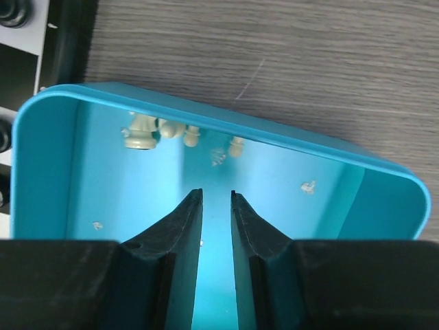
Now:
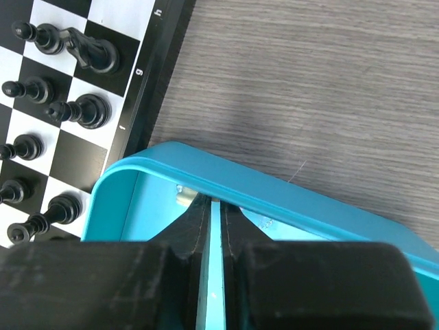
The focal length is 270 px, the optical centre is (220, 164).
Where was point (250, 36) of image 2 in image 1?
out of view
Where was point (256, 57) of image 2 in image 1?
out of view
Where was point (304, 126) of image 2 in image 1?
[258, 20]
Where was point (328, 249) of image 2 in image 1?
on the gripper
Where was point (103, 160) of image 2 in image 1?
[34, 71]
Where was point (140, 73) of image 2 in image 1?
out of view
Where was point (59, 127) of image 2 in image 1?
out of view
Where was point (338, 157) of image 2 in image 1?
[295, 53]
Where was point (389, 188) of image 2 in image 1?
[346, 82]
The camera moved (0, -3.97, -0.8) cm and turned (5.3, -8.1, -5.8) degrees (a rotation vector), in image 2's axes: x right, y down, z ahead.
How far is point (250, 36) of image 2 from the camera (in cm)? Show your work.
Match in image 1: out of view, so can't triangulate
Depth ≈ 15.0 cm
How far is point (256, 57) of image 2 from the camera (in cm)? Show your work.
Match in image 1: out of view, so can't triangulate
Depth ≈ 15.2 cm
